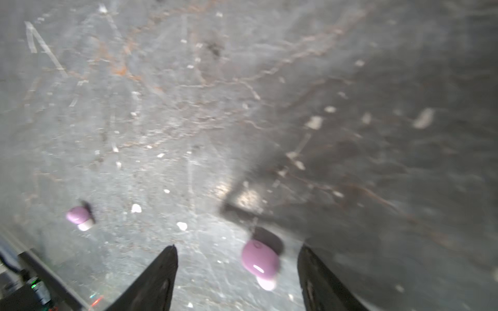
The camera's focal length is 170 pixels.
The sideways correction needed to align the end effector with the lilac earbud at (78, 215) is 16.9 cm to the left.
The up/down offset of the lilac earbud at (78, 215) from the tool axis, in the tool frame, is 4.5 cm down.
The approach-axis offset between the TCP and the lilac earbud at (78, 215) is 7.3 cm.
